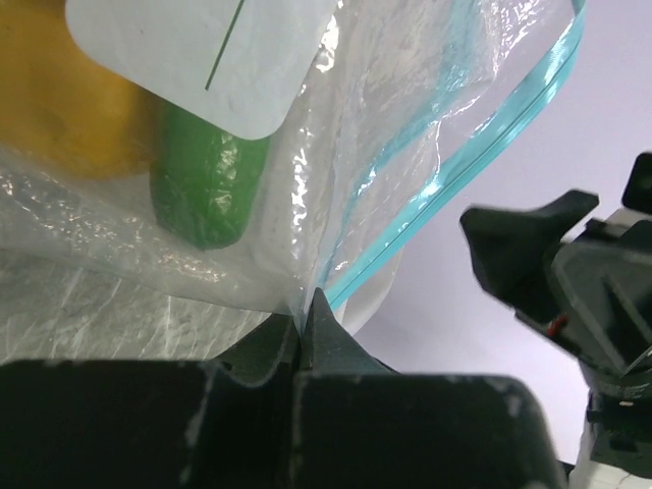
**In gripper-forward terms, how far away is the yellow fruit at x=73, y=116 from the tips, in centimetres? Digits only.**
1.0

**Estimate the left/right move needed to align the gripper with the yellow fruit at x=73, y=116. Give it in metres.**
left: 0.060

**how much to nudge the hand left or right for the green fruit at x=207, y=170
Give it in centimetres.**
left: 3.0

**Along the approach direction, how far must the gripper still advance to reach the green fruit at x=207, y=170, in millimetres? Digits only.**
13

